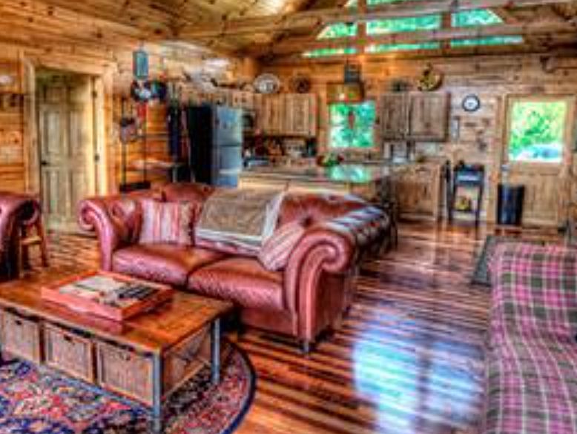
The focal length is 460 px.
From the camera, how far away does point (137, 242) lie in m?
3.85

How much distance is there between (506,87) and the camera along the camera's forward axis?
754cm

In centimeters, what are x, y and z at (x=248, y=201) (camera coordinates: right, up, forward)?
(-34, 14, 375)

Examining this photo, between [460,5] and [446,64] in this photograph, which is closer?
[460,5]

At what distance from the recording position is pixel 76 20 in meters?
5.18

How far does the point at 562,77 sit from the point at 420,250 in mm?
3875

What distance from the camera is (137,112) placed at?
20.4ft

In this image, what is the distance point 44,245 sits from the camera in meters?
4.35

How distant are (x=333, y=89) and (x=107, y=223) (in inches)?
158

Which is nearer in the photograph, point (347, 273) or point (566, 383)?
point (566, 383)

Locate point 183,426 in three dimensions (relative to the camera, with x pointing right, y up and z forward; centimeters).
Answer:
(-52, -101, 231)

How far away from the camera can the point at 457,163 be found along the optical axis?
7.94m

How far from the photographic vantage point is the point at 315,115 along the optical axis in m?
8.62

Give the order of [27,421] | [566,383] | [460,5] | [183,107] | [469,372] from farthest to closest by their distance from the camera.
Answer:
[183,107] → [460,5] → [469,372] → [27,421] → [566,383]

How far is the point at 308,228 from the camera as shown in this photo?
310 centimetres

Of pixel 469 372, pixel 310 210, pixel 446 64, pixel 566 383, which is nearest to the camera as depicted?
pixel 566 383

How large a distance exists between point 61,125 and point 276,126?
4143 millimetres

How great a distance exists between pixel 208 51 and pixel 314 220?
16.7 ft

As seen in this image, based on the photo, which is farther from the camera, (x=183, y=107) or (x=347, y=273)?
(x=183, y=107)

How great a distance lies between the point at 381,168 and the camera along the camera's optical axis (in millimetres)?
6471

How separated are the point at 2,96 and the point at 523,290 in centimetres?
497

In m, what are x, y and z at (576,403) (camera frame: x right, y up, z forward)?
(1.02, -0.65, 1.79)

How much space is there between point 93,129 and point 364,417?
195 inches
